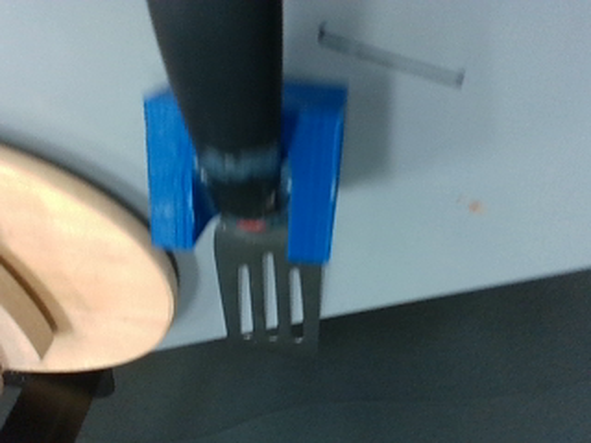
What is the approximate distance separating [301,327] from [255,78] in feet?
0.550

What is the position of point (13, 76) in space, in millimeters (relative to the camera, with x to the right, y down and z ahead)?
(-93, -46, 183)

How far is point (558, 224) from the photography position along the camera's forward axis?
0.201 metres

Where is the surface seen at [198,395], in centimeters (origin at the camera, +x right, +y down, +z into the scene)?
(-8.2, 13.8, 44.3)

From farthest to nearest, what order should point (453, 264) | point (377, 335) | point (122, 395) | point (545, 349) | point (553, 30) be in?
point (122, 395) > point (377, 335) > point (545, 349) > point (453, 264) > point (553, 30)

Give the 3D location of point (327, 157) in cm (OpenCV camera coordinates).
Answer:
(0.6, -1.5, 14.1)

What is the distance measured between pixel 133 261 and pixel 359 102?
0.325 ft

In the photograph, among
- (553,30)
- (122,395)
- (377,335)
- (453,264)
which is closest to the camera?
(553,30)

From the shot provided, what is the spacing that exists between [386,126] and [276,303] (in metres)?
0.099

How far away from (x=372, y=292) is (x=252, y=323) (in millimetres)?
58

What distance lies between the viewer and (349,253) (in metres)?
0.220

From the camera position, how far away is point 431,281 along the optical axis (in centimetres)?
22.5

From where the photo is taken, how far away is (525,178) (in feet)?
0.621

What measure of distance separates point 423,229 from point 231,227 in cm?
7.1

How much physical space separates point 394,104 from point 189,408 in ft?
1.124

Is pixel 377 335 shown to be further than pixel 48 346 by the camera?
Yes

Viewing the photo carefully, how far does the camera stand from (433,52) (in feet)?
0.540

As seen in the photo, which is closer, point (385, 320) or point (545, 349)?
point (545, 349)

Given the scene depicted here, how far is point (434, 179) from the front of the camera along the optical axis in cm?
19.3

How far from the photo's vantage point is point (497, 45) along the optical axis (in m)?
0.162

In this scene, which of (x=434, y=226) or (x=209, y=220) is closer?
(x=209, y=220)

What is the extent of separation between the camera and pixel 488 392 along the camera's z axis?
1.195ft

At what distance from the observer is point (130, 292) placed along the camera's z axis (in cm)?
21.7
